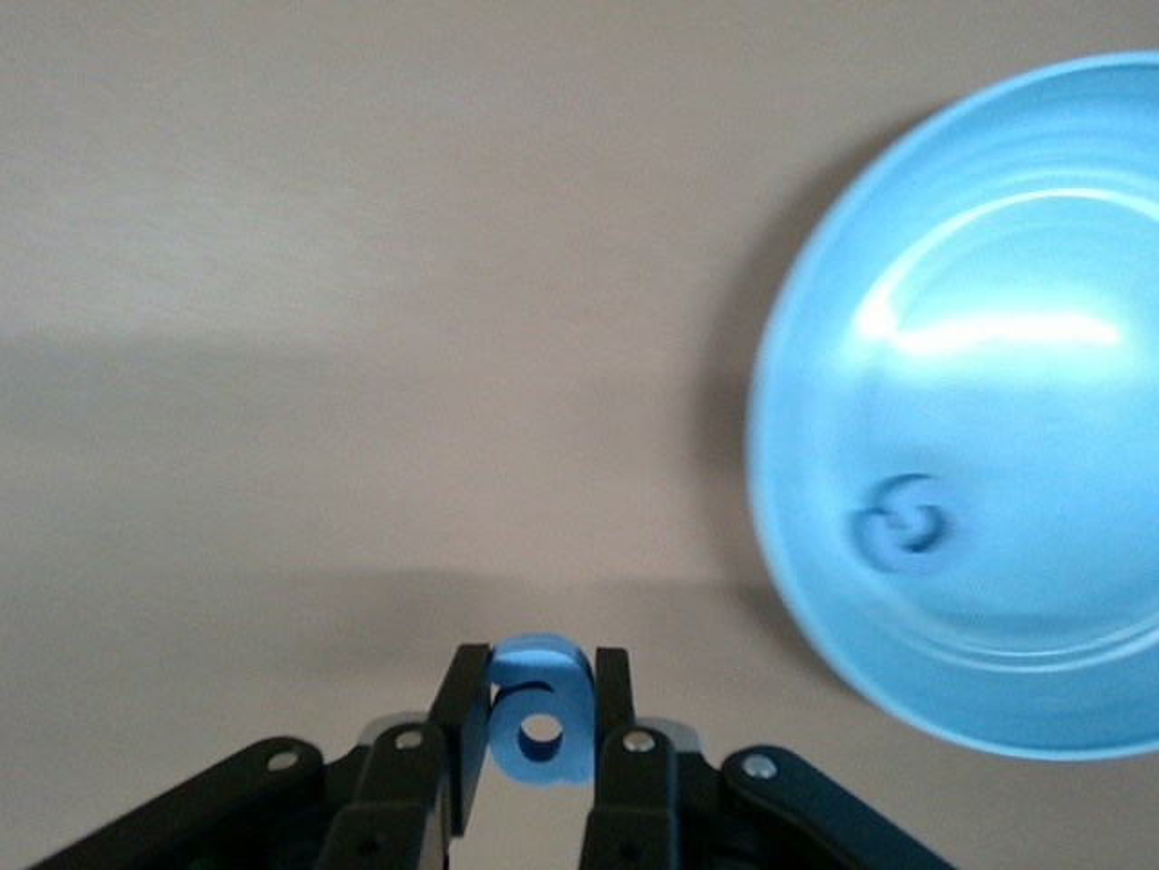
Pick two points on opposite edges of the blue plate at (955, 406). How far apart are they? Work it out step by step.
Physical size ≈ 17.7 cm
Edge pixels: (952, 106), (952, 740)
Size in pixels = 740 - 106 = 634 px
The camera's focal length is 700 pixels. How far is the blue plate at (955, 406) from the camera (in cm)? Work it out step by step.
Distance = focal length * physical size / size in pixels = 700 * 17.7 / 634 = 19.5 cm
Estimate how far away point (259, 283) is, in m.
0.212
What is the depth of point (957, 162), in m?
0.195
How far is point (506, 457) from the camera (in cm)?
22.0
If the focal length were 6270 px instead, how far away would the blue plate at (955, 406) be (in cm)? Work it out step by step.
Distance = focal length * physical size / size in pixels = 6270 * 17.7 / 634 = 175.0 cm
